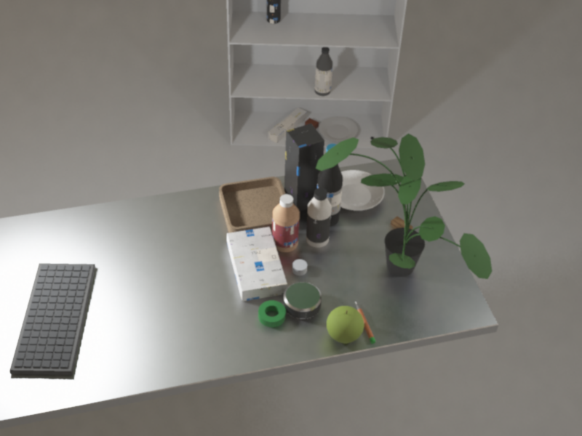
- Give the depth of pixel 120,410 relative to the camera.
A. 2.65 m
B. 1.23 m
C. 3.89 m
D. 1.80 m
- A
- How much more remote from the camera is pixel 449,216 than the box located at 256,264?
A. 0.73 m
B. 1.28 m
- B
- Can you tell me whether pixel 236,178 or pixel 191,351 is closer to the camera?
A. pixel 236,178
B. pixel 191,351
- B
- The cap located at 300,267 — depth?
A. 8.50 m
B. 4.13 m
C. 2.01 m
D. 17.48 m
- C
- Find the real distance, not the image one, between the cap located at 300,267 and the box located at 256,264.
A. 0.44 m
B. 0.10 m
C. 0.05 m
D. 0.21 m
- B
